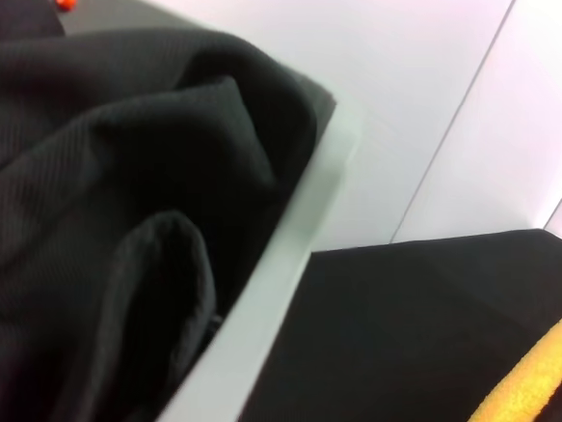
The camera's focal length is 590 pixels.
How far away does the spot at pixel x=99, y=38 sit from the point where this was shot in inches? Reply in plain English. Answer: It's about 6 in away.
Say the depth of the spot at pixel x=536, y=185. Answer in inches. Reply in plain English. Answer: 31 in, roughly.
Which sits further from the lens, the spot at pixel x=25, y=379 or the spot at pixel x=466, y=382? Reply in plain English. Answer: The spot at pixel x=466, y=382 is deeper.
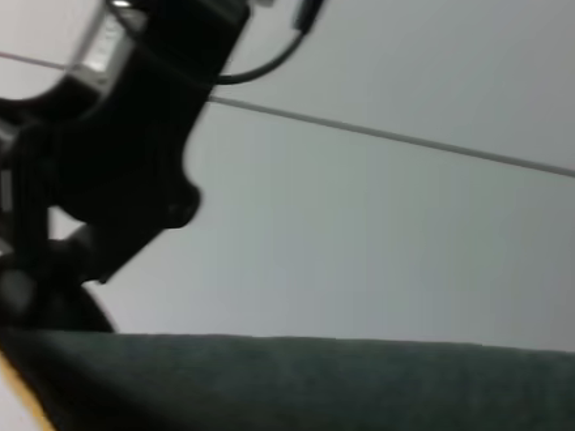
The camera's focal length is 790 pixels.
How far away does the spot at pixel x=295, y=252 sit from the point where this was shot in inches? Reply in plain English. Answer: It's about 23 in away.
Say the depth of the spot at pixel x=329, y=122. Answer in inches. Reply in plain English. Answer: 25 in, roughly.
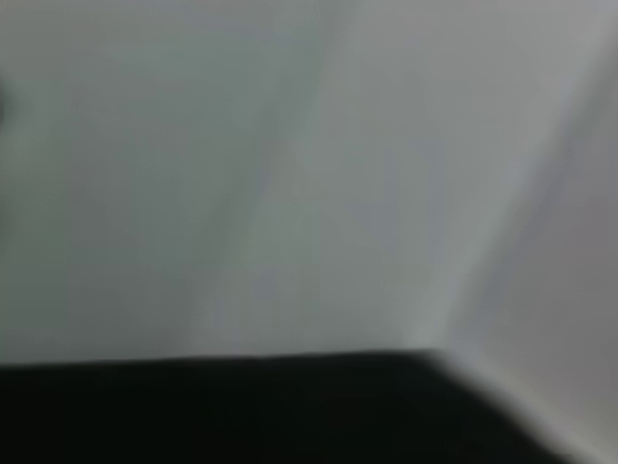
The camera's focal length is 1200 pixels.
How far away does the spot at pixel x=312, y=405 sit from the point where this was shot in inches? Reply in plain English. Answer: It's about 31 in away.
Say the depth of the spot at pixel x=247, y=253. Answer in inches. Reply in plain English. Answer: 29 in, roughly.
